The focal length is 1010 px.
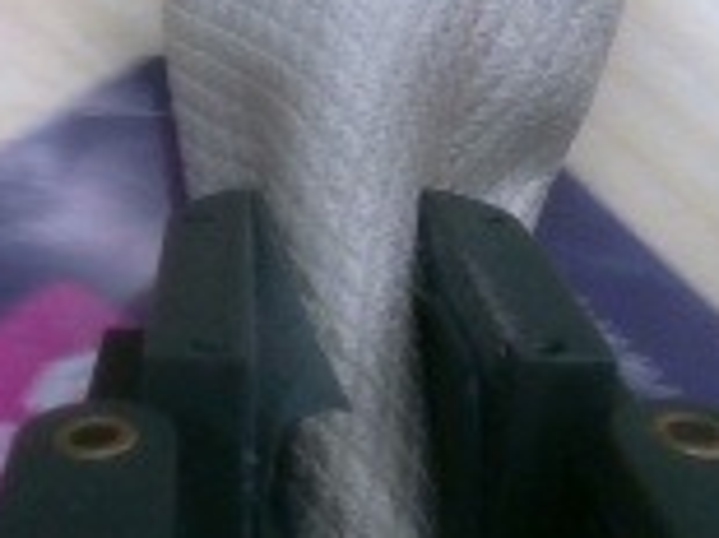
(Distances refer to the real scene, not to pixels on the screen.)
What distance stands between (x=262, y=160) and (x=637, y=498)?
0.044m

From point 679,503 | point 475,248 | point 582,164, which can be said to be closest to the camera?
point 679,503

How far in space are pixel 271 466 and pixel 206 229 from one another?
0.020 metres

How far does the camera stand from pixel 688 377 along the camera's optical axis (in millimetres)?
124

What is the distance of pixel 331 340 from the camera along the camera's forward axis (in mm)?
83

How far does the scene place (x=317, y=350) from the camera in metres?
0.082

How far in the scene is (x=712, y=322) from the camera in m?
0.128

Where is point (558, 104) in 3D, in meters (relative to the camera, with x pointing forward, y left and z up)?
(0.109, -0.021, 0.018)

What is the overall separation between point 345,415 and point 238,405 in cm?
1.4

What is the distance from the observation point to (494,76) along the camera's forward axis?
102 millimetres

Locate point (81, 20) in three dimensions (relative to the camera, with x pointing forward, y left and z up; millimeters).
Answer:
(133, 38, 34)

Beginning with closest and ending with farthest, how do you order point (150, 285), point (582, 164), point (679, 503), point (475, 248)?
point (679, 503), point (475, 248), point (150, 285), point (582, 164)

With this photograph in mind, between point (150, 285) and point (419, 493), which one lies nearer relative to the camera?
point (419, 493)

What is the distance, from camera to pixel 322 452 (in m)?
0.079

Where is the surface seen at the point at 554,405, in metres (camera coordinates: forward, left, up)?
(0.072, -0.013, -0.009)

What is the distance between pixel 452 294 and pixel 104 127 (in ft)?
0.166

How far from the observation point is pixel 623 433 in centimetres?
6.9

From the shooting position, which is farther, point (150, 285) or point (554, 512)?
point (150, 285)

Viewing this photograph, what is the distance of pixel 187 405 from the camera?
0.069m

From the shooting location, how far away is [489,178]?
0.349ft

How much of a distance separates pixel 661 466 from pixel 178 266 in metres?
0.038

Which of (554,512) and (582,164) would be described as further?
(582,164)

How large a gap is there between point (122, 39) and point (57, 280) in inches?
1.63
